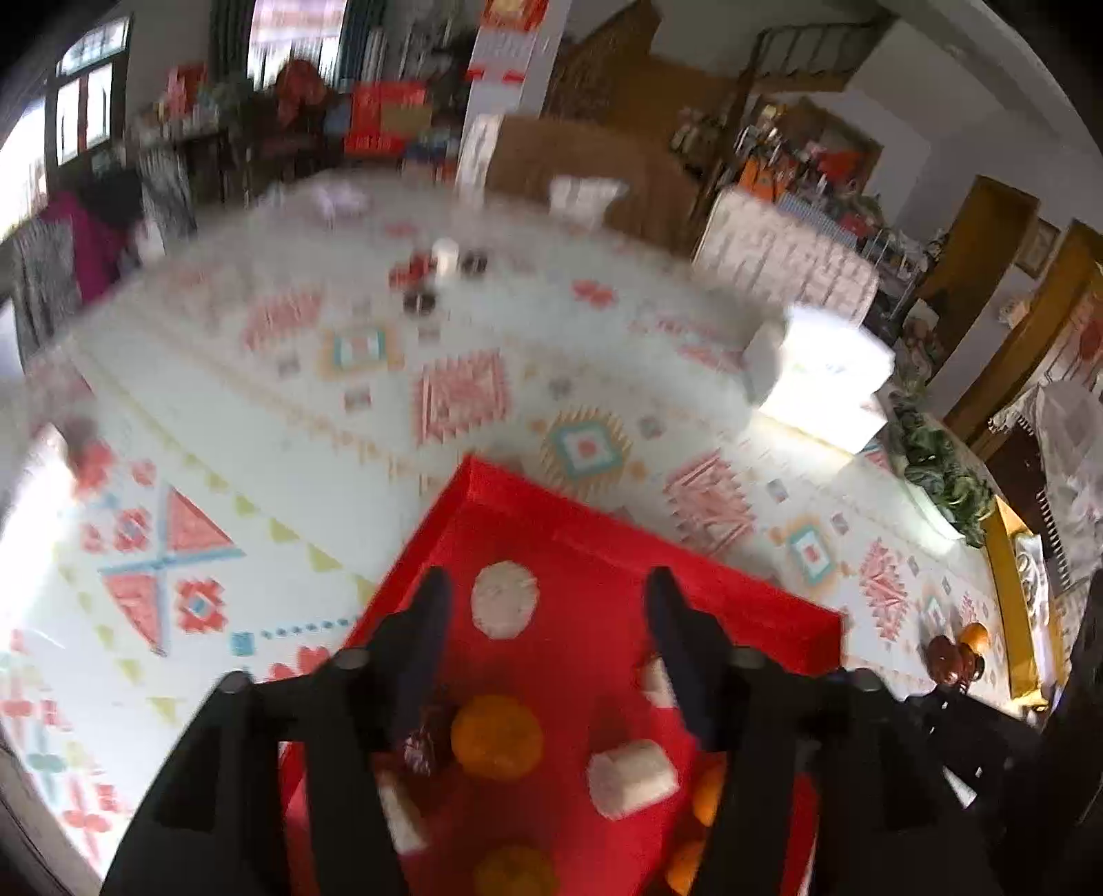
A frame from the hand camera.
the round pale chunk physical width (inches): 1.1
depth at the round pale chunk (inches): 6.5
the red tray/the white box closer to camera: red tray
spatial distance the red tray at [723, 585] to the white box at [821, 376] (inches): 9.0
